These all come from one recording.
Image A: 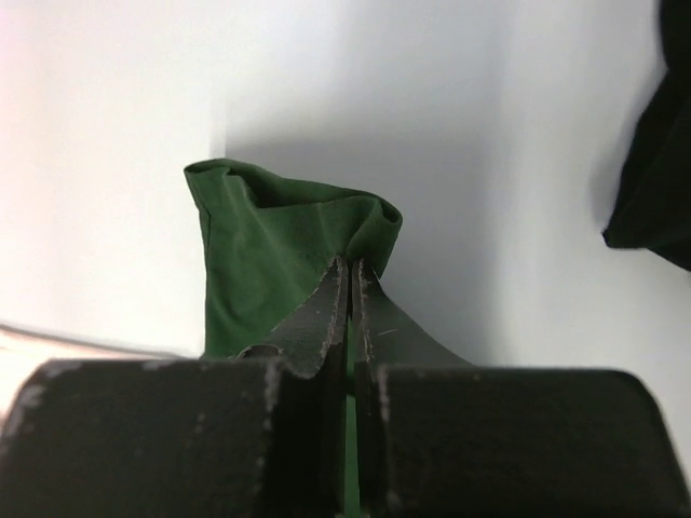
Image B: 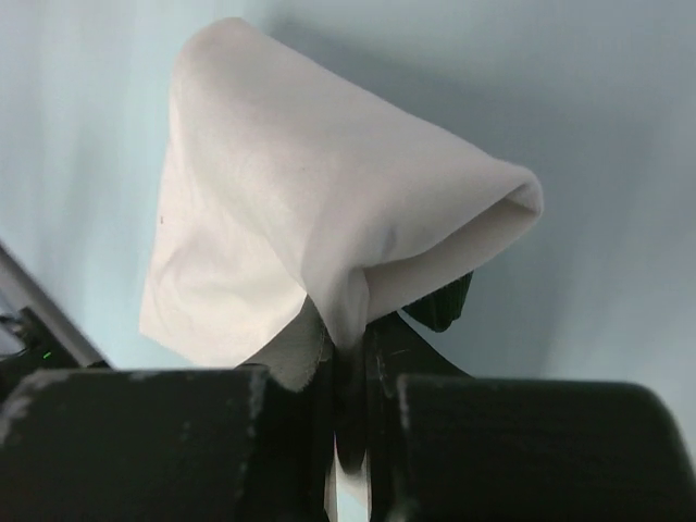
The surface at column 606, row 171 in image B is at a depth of 17 cm.
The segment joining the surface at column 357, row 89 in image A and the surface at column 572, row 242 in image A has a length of 16 cm.
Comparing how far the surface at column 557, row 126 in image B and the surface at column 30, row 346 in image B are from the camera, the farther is the surface at column 30, row 346 in image B.
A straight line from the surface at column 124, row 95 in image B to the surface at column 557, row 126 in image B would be 33 cm long.
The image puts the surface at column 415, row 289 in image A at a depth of 26 cm.
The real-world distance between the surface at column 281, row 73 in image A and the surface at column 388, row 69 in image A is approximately 8 cm.
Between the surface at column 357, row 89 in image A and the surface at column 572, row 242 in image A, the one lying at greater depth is the surface at column 357, row 89 in image A.
